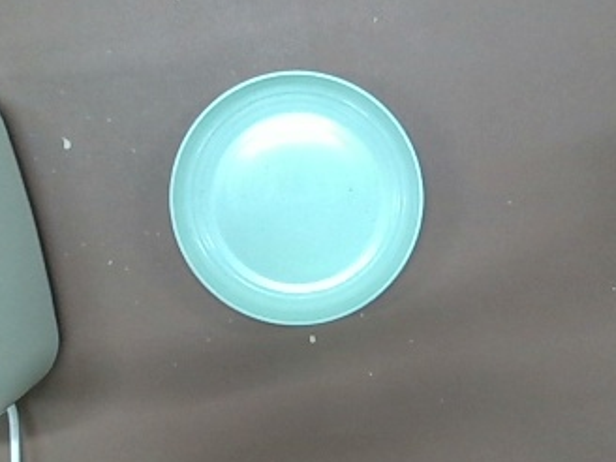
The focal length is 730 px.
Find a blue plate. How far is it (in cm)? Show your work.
Location: (297, 188)
Endpoints: (171, 198), (423, 198)
Apparent span = 423 - 171 = 252 px
Actual span ≈ 19.8 cm
Distance from the camera = focal length × actual span / apparent span = 730 × 19.8 / 252 = 57.4 cm
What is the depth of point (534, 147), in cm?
59.7
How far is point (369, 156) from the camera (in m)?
0.58
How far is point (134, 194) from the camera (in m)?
0.59
